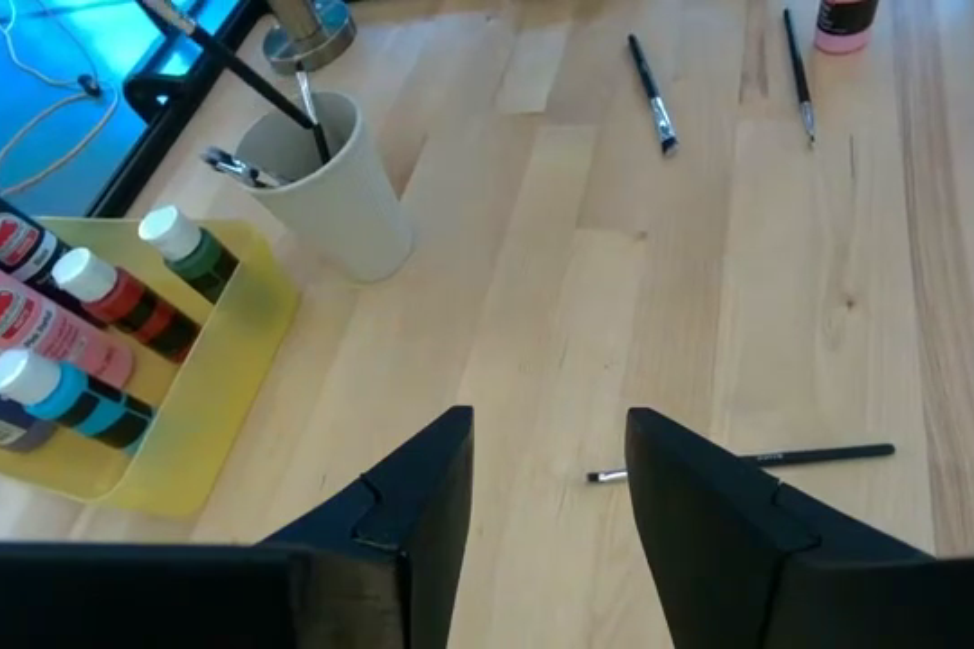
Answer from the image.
**Question:** If tape were laid horizontally from the left edge of the picture, which would it reach using less tape, the cup @ <338, 206> or the pink bottle @ <852, 38>?
**Answer:** the cup

**Question:** If I flick the cup @ <338, 206> sideways toward whichever left-or-right border of the image is closest, does it go left or right?
**Answer:** left

